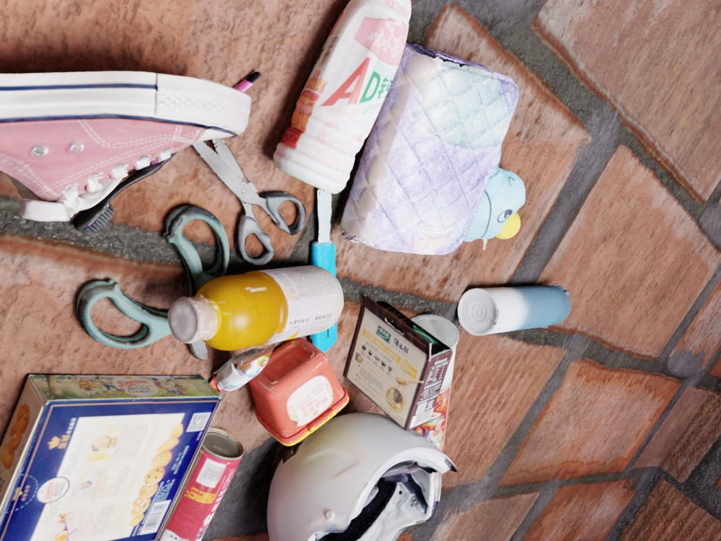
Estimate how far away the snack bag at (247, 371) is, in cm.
67.2
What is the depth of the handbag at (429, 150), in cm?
68.0
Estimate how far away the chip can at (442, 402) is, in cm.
92.2
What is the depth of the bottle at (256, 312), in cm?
62.3
